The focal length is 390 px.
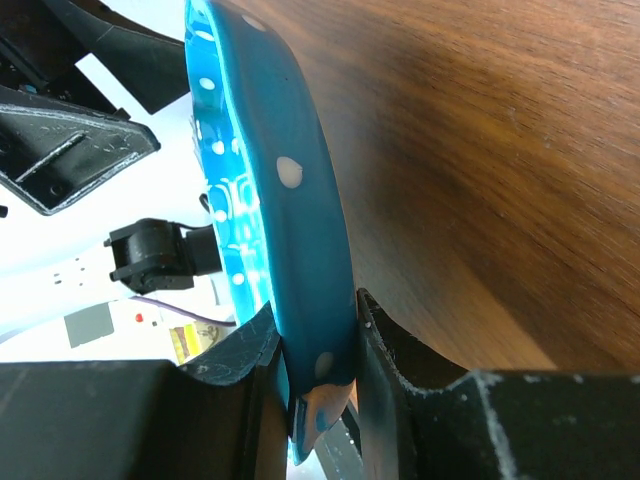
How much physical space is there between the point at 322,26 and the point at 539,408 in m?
0.24

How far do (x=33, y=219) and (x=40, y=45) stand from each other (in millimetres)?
582

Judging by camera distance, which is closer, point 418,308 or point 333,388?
point 333,388

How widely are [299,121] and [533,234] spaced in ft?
0.28

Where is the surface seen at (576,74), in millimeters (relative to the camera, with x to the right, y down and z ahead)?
(67, -46, 105)

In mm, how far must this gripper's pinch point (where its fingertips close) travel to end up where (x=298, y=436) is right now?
52

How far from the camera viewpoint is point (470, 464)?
0.04 m

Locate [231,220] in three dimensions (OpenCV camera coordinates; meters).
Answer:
(-0.059, -0.016, 0.242)

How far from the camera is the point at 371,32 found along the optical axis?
0.599 feet

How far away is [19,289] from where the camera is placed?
44.7 cm

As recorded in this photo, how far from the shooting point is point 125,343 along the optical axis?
0.86 metres

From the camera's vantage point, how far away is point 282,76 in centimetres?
10.7

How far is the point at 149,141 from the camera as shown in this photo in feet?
0.62

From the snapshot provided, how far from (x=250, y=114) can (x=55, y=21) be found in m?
0.23

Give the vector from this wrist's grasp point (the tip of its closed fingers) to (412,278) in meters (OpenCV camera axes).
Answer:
(0.044, -0.002, 0.047)

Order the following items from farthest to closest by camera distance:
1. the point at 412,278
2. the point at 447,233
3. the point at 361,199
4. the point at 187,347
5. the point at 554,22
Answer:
1. the point at 187,347
2. the point at 361,199
3. the point at 412,278
4. the point at 447,233
5. the point at 554,22

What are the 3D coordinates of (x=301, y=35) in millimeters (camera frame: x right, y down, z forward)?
(-17, -134, 249)

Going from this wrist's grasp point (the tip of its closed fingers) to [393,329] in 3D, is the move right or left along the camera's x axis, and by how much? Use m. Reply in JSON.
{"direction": "right", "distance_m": 0.018}

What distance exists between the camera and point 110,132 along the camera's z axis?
18.7cm

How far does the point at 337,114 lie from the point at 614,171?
15.6cm

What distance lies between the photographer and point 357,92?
0.20 meters

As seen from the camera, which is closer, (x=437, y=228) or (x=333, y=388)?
(x=333, y=388)

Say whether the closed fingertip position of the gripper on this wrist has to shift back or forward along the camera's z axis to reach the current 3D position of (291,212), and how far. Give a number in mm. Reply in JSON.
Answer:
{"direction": "back", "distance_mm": 51}

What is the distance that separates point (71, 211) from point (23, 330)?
0.31 meters

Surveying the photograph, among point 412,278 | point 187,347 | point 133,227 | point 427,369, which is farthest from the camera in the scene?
point 187,347

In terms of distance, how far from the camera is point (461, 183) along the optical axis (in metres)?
0.15

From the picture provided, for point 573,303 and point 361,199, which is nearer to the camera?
point 573,303
